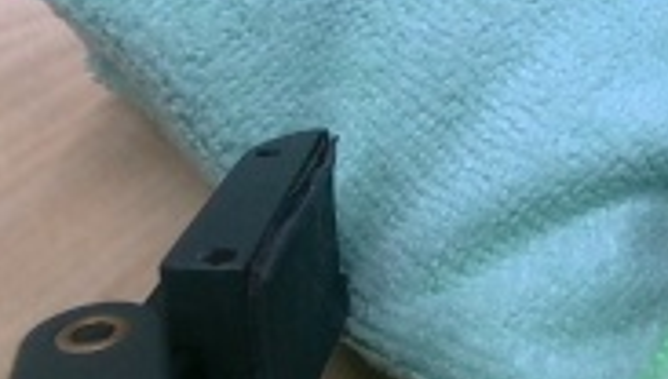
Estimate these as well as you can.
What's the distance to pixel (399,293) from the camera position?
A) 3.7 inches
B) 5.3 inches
A
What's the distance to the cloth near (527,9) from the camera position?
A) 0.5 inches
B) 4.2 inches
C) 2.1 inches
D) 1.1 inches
B
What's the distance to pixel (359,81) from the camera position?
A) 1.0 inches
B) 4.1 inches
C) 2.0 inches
B
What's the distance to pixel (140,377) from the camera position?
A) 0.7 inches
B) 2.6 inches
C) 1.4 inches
B
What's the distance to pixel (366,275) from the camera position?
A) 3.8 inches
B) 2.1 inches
A
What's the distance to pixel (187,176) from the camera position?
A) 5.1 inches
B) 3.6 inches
A
